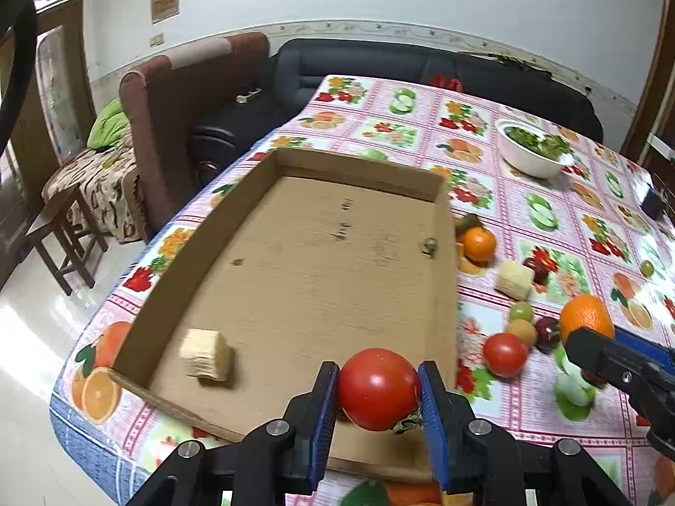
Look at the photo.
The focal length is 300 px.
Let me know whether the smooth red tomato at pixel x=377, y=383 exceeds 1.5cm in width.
yes
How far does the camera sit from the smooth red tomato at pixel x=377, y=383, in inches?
The estimated depth of the smooth red tomato at pixel x=377, y=383 from the camera is 4.1in.
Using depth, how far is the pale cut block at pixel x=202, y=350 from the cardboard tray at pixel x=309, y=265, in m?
The distance from the pale cut block at pixel x=202, y=350 to the cardboard tray at pixel x=309, y=265 is 0.117m.
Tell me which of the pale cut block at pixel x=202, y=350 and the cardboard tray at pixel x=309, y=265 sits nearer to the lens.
Between the pale cut block at pixel x=202, y=350 and the cardboard tray at pixel x=309, y=265, the lens is nearest to the pale cut block.
